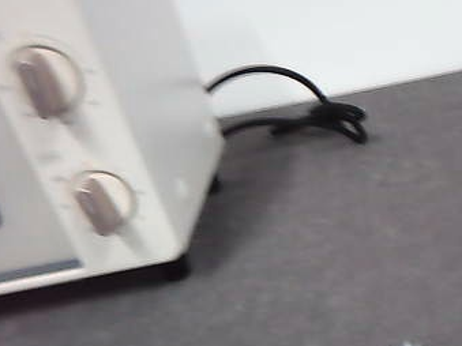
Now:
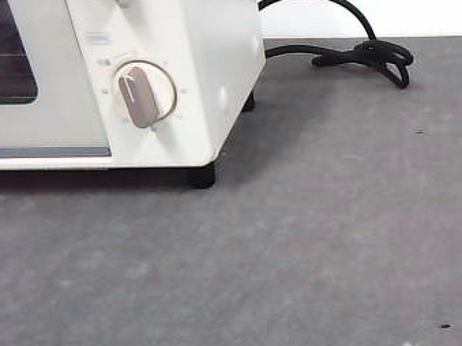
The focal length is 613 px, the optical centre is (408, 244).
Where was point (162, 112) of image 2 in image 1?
[123, 216]
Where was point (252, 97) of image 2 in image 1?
[217, 178]
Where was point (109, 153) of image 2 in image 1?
[79, 264]
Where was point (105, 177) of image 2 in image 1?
[81, 287]
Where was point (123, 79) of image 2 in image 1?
[79, 192]
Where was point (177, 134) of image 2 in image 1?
[142, 234]
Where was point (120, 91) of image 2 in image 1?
[79, 204]
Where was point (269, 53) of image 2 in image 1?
[226, 132]
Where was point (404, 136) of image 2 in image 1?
[368, 191]
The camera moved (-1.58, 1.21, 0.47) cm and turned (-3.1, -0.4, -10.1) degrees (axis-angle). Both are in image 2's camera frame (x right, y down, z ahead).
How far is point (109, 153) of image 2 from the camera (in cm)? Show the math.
Same point in image 1: (79, 264)
Lens distortion: small
Corrected for the turn = (79, 264) rotated by (3.1, 0.4, 10.1) degrees = (88, 173)
Shift in x = 88 − 109 = -21 px
Pixels from centre = 88 − 408 = -320 px
Depth = (focal length × move right − pixels from centre × move ahead) ÷ shift = (613 × (-1.58) − (-320) × 0.47) ÷ (-21) = (-968.54 − (-150.4)) ÷ (-21) = -818.14 ÷ (-21) = 39.0 cm
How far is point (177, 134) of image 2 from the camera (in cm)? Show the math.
Same point in image 1: (142, 234)
Lens distortion: small
Corrected for the turn = (142, 234) rotated by (3.1, 0.4, 10.1) degrees = (155, 155)
Shift in x = 155 − 177 = -22 px
Pixels from centre = 155 − 408 = -253 px
Depth = (focal length × move right − pixels from centre × move ahead) ÷ shift = (613 × (-1.58) − (-253) × 0.47) ÷ (-22) = (-968.54 − (-118.91)) ÷ (-22) = -849.63 ÷ (-22) = 38.6 cm
